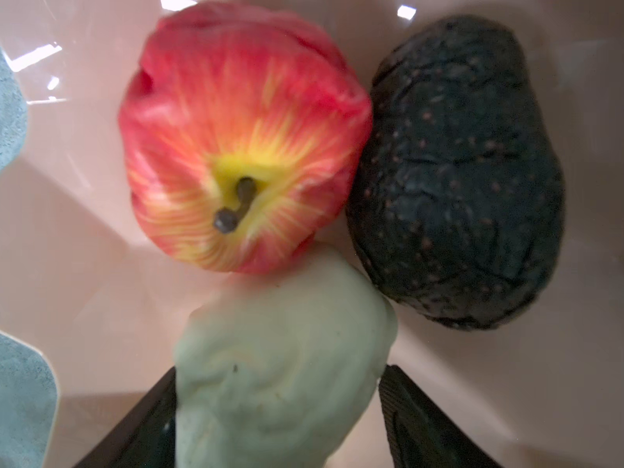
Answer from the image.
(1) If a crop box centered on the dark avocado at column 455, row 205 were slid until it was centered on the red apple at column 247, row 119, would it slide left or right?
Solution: left
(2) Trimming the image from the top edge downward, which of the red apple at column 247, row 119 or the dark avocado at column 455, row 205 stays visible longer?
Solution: the dark avocado
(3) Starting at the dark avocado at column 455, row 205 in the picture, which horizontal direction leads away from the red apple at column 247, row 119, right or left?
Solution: right
